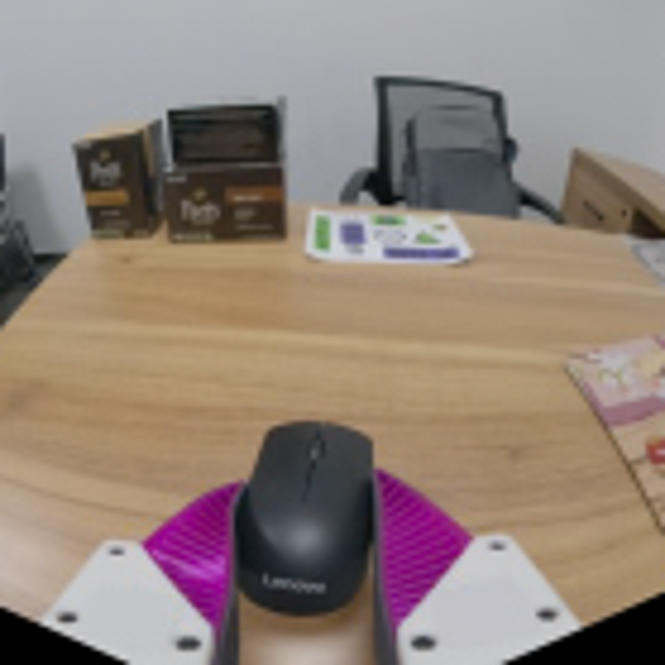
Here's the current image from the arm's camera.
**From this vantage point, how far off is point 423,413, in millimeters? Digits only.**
300

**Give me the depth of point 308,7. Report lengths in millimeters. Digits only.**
1193

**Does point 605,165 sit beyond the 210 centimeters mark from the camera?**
no

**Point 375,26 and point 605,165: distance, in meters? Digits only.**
0.944

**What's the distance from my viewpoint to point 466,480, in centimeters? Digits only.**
25.4

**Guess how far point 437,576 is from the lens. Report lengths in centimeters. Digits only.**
8.8

